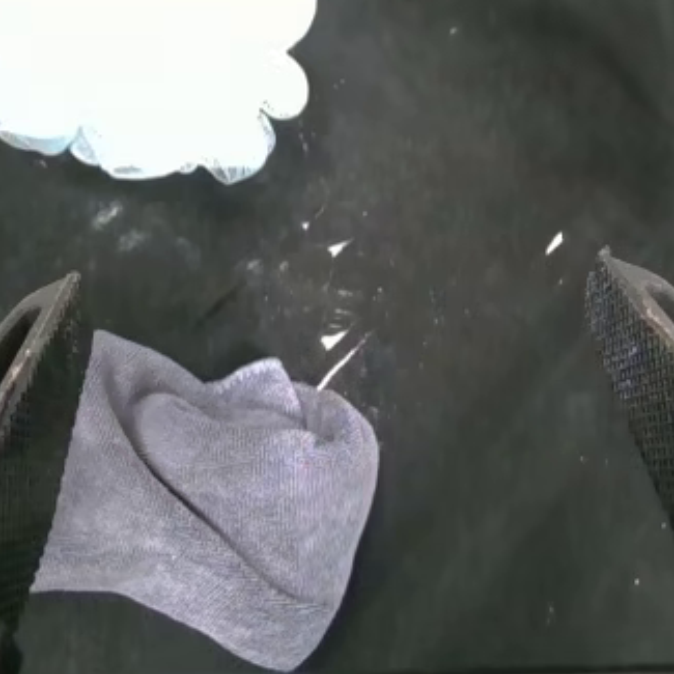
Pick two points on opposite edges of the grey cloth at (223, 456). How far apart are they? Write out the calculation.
Actual size ≈ 9.5 cm
Edge pixels: (182, 623), (246, 366)
Size in pixels = √((246 - 182)² + (623 - 366)²) = 265 px
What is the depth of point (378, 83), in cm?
36.2
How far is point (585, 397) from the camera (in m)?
0.34
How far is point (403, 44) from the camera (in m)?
0.38
